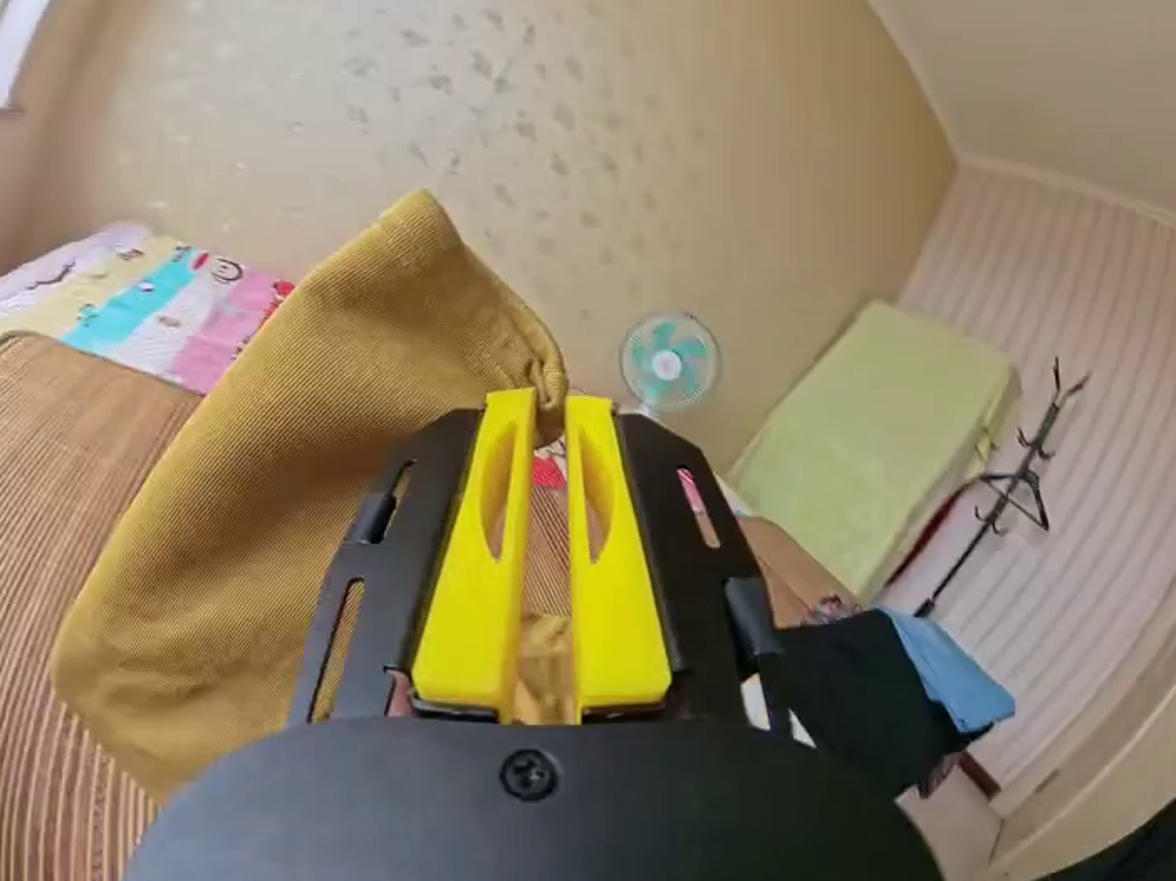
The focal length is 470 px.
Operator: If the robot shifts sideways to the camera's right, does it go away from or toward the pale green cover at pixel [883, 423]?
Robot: Toward.
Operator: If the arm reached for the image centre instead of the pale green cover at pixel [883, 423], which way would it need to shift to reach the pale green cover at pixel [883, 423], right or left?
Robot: Right.
